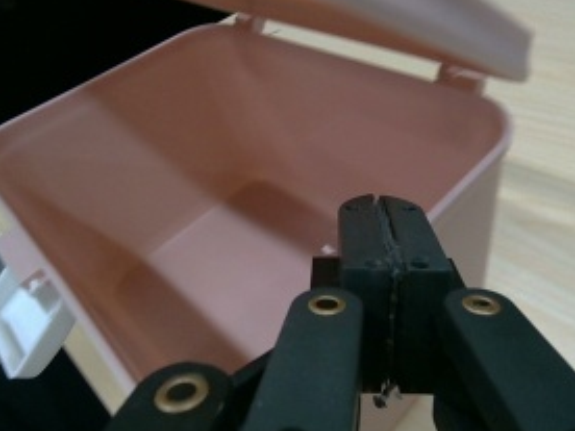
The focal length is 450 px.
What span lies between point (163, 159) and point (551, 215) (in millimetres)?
256

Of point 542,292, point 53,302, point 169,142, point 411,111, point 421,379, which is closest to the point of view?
point 421,379

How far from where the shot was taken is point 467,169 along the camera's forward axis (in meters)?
0.194

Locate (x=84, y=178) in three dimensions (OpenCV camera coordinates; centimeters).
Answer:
(-11.8, -2.2, 27.9)

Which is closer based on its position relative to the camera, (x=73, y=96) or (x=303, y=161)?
(x=73, y=96)

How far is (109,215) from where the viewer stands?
0.301 meters

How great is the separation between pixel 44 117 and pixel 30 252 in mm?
113

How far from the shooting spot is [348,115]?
0.240m

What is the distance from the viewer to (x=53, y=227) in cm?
27.7

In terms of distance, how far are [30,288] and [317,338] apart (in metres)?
0.131

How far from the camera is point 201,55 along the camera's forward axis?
293 mm

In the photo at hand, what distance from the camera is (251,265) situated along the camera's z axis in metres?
0.307

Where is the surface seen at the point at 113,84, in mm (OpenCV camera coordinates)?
(-98, -75, 268)

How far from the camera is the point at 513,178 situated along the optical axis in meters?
0.305

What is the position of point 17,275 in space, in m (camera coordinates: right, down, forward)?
(-0.089, 0.020, 0.160)

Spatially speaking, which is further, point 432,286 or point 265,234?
point 265,234

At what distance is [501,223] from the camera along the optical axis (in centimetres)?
28.1

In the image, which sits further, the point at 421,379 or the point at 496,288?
the point at 496,288

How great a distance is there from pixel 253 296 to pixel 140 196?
0.329ft

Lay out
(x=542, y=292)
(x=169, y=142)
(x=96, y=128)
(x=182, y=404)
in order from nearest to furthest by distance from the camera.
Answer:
(x=182, y=404), (x=542, y=292), (x=96, y=128), (x=169, y=142)

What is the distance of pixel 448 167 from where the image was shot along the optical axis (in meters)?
0.202

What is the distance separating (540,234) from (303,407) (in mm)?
267

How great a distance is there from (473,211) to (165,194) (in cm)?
22.4
